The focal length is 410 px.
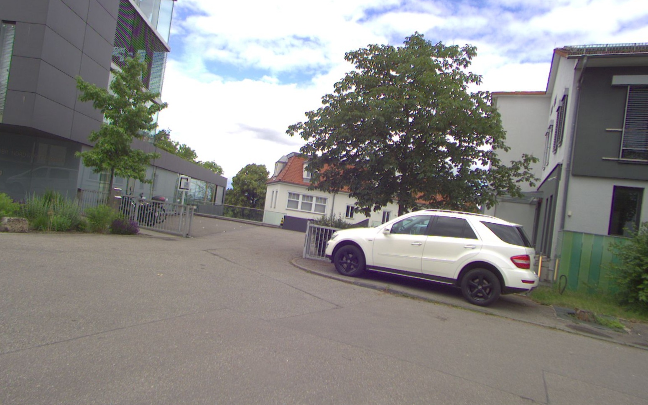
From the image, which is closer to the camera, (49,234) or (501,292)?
(501,292)

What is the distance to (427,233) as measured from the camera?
9.14 metres

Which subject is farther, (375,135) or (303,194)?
(303,194)

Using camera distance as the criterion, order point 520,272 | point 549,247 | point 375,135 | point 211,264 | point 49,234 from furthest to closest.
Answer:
point 549,247, point 375,135, point 49,234, point 211,264, point 520,272

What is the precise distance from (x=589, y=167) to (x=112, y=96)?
15.9 metres

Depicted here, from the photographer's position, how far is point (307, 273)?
32.0 feet

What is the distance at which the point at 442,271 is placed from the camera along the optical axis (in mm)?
8884

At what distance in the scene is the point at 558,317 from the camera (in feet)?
27.9

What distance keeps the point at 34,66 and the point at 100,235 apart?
6.10 m

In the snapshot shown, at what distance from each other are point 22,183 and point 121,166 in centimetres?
716

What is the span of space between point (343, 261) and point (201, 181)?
29.1 m

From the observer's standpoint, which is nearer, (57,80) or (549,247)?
(57,80)

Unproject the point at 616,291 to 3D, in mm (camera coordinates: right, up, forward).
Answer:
(7801, -2304, 11607)

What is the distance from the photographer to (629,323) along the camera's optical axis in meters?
9.03

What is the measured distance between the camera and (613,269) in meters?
10.5

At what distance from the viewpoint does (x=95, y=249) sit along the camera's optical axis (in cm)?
852

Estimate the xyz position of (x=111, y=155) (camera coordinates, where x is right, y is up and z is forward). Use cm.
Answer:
(-657, 141, 1236)

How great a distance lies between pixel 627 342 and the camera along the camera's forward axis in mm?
7209

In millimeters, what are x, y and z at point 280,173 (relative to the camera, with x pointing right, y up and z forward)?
(-4505, 2916, 42381)

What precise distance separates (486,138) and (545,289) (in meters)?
4.68

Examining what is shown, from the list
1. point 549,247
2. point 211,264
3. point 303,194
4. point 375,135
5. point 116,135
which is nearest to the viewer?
point 211,264

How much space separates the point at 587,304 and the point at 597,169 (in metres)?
6.38

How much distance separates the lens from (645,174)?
1412 cm
